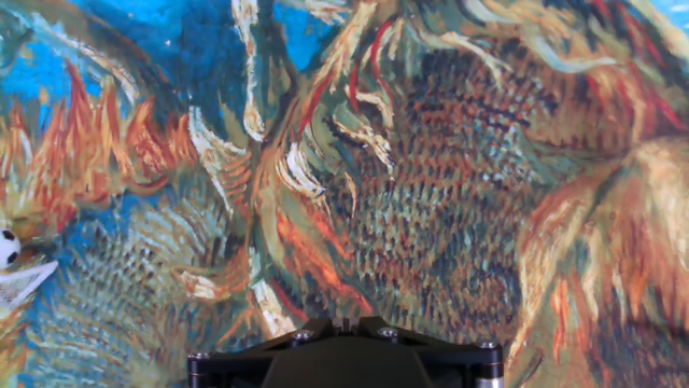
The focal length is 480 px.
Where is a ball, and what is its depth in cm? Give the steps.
Pixel: (11, 246)
Edges: (10, 232), (10, 265)
Apparent size = 265 - 232 = 33 px
True size ~ 2.7 cm
Distance = focal length * true size / apparent size = 480 * 2.7 / 33 = 39.3 cm
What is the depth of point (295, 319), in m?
0.390
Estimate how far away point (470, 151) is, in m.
0.371
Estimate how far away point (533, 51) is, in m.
0.361
